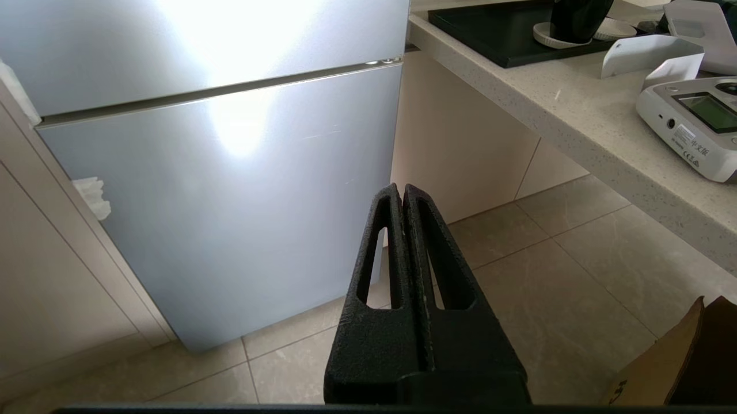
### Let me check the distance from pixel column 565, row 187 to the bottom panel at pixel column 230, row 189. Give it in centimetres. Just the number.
150.2

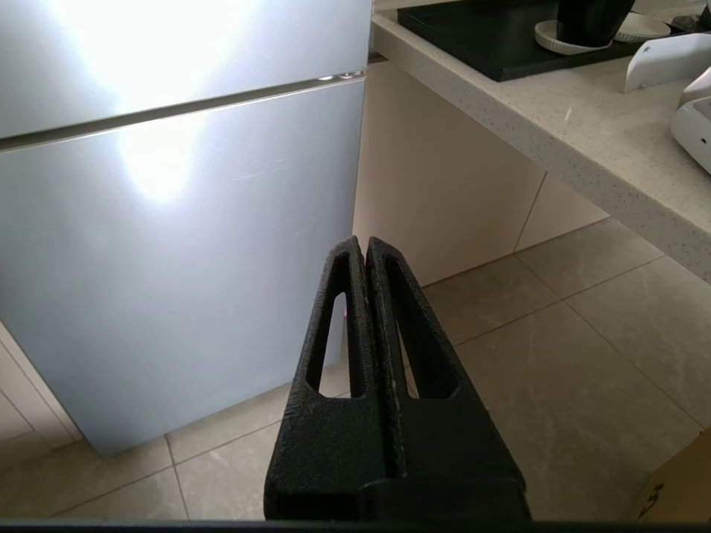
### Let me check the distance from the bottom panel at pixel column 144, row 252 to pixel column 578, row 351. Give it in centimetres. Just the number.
119.2

